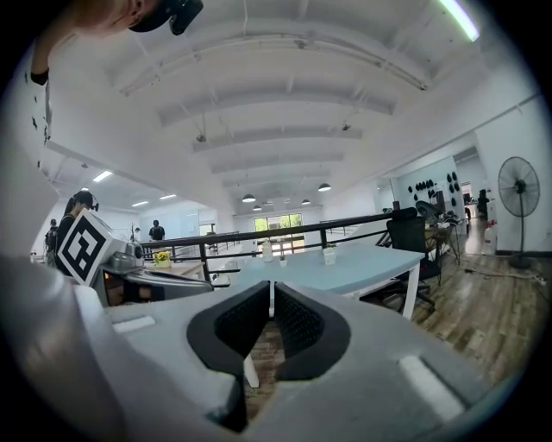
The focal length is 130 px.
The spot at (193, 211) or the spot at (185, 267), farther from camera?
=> The spot at (193, 211).
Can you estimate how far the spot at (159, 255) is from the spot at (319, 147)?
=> 5.09 m.
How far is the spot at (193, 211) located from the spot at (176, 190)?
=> 2.26 m.
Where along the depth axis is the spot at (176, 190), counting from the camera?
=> 3.15 m.
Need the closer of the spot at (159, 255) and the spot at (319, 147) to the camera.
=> The spot at (159, 255).
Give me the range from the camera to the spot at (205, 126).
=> 2.66 m.
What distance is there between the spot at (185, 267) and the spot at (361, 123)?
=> 5.16 m.
